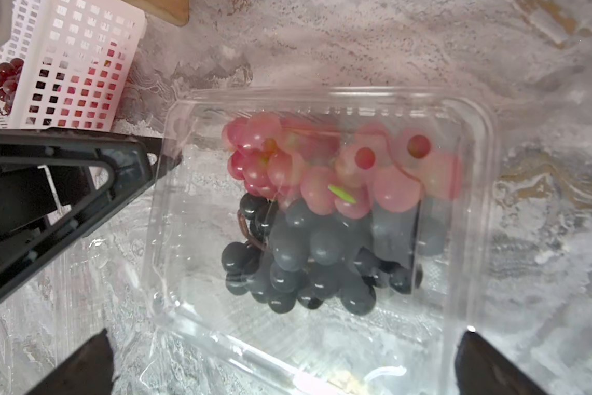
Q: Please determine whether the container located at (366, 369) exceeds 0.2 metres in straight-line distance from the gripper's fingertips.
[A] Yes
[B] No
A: [B] No
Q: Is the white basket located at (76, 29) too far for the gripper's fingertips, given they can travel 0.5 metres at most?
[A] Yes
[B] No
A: [B] No
